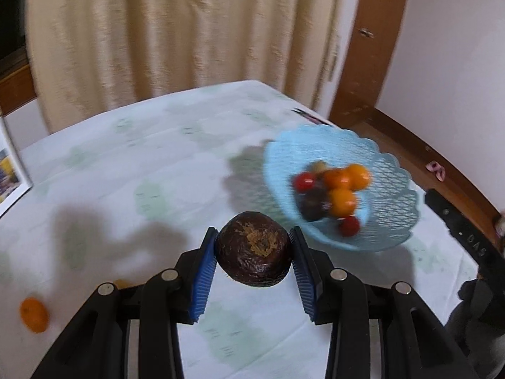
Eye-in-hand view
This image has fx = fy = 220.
Q1. Roughly where is the dark brown avocado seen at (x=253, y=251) relative to the camera, in centimetres? Use x right, y up, z backward for the axes and give x, y, z.
A1. (-0.1, -3.5, -9.8)

